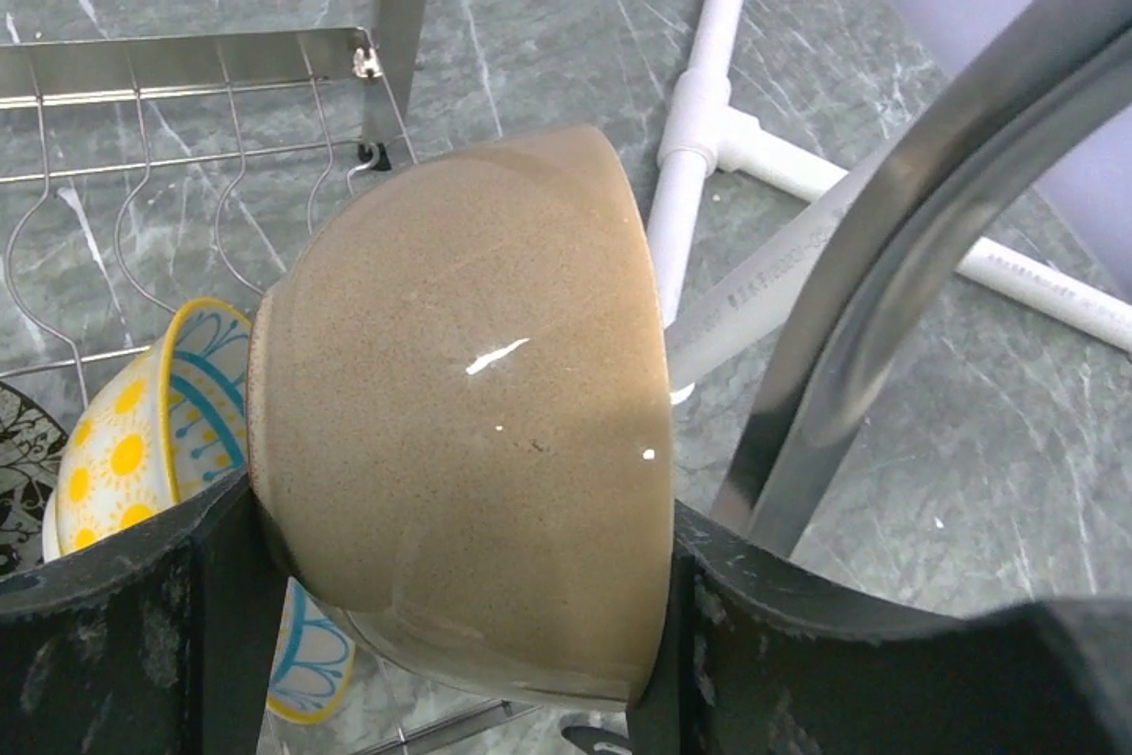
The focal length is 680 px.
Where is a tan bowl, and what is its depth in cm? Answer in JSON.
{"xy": [459, 405], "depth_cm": 9.2}
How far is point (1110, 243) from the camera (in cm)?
49.8
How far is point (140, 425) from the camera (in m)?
0.151
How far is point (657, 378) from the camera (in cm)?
9.0
